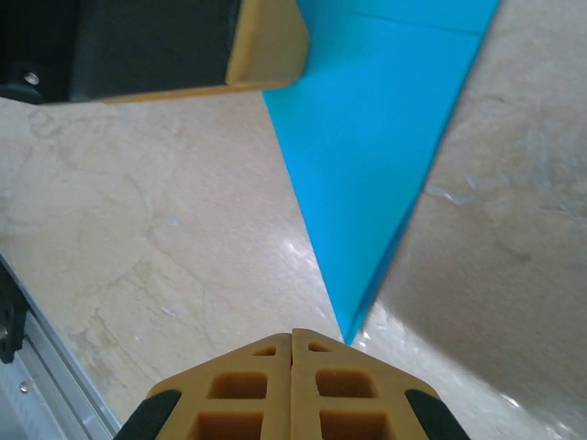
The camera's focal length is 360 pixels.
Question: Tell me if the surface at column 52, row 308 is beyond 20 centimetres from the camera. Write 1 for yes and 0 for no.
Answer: 1

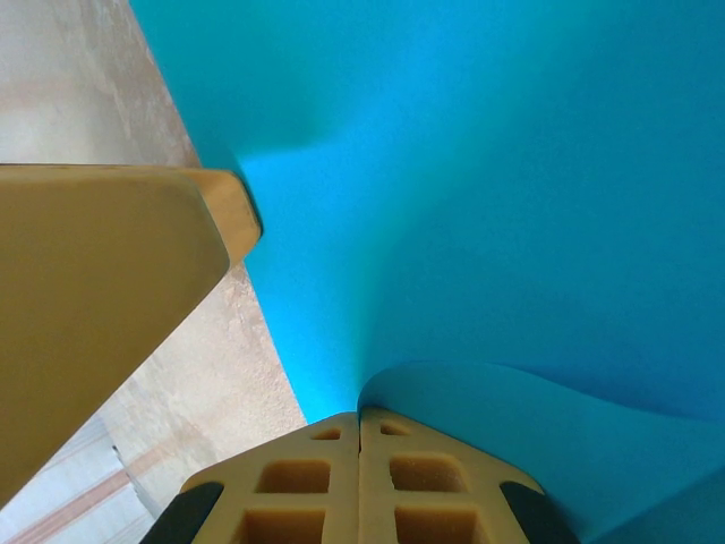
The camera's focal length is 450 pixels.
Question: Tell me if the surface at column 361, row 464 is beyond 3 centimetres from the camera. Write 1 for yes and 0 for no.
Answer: 1

